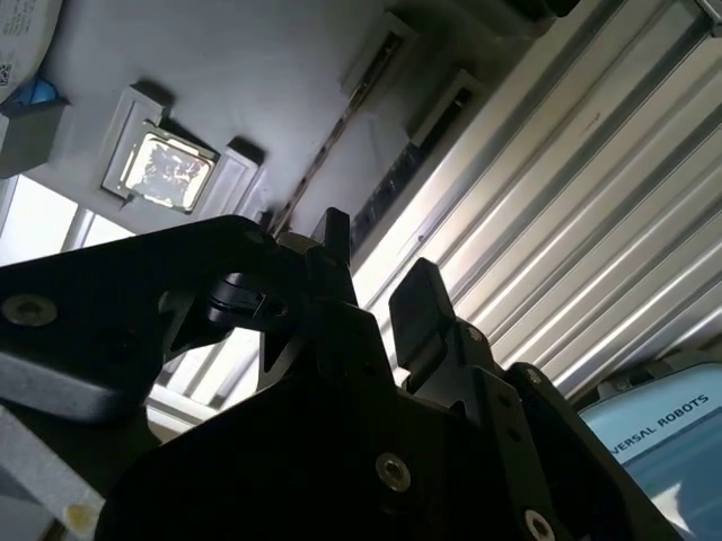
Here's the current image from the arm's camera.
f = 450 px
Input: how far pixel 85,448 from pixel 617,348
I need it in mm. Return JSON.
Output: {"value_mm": 302}
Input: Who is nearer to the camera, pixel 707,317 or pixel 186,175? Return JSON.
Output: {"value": "pixel 186,175"}
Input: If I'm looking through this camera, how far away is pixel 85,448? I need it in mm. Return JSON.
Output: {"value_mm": 61}
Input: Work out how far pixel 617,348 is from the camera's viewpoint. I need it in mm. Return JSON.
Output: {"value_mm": 284}
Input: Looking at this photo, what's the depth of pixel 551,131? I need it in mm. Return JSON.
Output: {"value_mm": 217}
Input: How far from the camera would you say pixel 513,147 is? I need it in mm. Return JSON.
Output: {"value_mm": 221}
